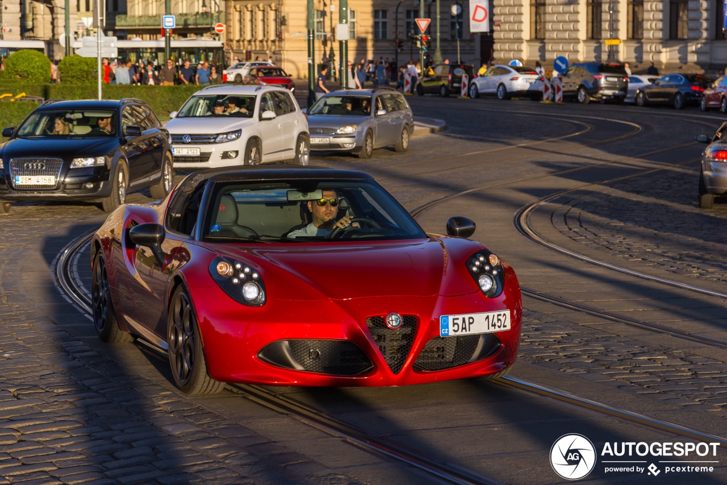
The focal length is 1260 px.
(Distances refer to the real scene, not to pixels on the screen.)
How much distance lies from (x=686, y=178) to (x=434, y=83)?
121 ft

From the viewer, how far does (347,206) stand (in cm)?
781

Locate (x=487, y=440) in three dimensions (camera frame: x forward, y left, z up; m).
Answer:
(5.94, -0.58, -0.93)

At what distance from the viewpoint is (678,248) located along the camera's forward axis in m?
14.0

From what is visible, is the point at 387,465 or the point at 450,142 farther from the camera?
the point at 450,142

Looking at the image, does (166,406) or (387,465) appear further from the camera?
(166,406)

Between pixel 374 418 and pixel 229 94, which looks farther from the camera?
pixel 229 94

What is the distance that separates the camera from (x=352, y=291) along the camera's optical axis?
21.4 feet

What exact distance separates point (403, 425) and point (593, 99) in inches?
1756

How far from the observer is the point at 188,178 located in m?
8.17

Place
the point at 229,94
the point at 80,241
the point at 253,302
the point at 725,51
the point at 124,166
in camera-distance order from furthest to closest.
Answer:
the point at 725,51
the point at 229,94
the point at 124,166
the point at 80,241
the point at 253,302

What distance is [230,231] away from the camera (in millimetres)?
7438

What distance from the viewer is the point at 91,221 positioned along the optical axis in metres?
16.6

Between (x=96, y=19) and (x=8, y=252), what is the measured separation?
17.3 metres

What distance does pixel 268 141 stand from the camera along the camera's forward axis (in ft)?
75.7

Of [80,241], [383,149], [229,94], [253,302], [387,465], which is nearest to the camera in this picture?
[387,465]

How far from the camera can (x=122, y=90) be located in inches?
1410

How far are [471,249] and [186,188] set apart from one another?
6.45 feet

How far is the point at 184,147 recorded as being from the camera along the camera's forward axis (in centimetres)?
2212

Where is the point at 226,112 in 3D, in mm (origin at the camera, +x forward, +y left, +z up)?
(23188, 2530, 2399)

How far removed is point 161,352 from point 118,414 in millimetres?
1332

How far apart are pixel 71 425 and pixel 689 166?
19.3 m

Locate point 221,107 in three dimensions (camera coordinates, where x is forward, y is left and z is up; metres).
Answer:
(23.28, 2.62, 2.49)
